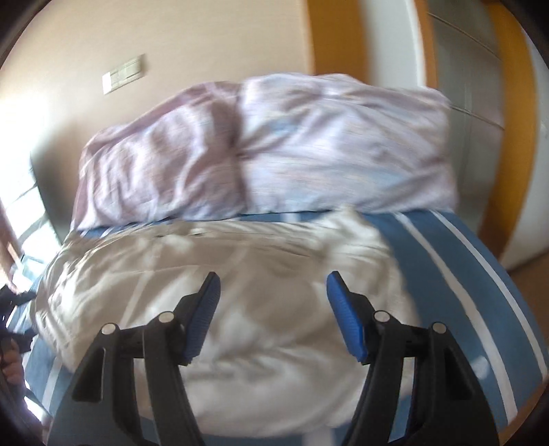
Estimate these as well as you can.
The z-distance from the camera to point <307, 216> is 0.45 meters.
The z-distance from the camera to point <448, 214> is 0.43 meters.
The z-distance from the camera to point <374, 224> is 0.42 meters.
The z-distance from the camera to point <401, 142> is 0.38 meters.
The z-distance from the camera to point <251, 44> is 0.42 meters.
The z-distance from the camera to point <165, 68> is 0.44 meters.
